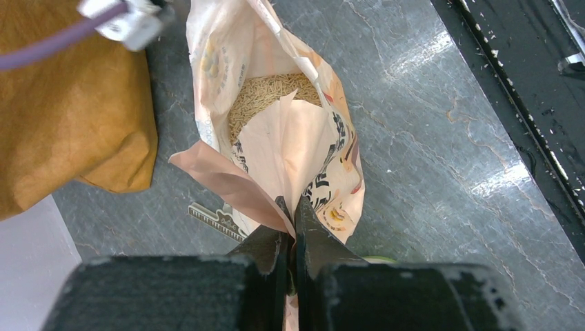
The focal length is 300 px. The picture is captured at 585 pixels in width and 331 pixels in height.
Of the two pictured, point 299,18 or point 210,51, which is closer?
point 210,51

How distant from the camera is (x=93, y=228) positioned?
541 mm

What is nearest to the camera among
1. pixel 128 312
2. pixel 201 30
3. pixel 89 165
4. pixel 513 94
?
pixel 128 312

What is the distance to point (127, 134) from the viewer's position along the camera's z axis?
0.371m

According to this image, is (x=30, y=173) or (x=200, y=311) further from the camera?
(x=30, y=173)

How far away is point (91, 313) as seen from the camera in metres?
0.030

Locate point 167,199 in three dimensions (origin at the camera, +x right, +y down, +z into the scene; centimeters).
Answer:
(-20.6, 5.3, 47.3)

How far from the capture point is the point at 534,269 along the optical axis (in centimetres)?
31.3

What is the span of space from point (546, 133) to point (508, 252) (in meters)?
0.130

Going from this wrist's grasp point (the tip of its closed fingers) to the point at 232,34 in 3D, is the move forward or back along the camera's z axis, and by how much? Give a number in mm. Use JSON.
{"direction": "forward", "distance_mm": 53}

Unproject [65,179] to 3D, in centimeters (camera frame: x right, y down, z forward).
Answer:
(-27.4, 1.6, 34.8)

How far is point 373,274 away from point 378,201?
0.341 m

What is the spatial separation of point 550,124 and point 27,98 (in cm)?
50.4

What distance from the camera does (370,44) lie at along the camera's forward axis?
0.342 metres

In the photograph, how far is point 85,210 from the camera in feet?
1.783

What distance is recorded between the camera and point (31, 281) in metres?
0.501

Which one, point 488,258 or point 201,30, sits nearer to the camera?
point 201,30

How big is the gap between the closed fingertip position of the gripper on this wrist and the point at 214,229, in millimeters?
331

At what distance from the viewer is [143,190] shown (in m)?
0.488

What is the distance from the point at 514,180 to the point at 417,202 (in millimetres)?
100

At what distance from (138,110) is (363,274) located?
1.361 ft

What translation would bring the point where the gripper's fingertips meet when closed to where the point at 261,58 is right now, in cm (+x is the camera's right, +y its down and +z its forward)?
(-2.4, -9.7, 6.8)

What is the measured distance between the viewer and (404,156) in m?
0.344

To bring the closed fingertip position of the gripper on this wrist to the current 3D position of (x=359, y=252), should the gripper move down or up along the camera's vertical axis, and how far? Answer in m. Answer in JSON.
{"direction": "down", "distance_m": 0.091}

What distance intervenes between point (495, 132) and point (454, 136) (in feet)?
0.129

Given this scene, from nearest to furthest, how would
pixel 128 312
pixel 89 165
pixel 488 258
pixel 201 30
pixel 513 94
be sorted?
pixel 128 312 → pixel 201 30 → pixel 513 94 → pixel 488 258 → pixel 89 165

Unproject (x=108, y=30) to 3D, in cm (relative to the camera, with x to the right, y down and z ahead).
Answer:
(-14.3, -10.3, 22.3)
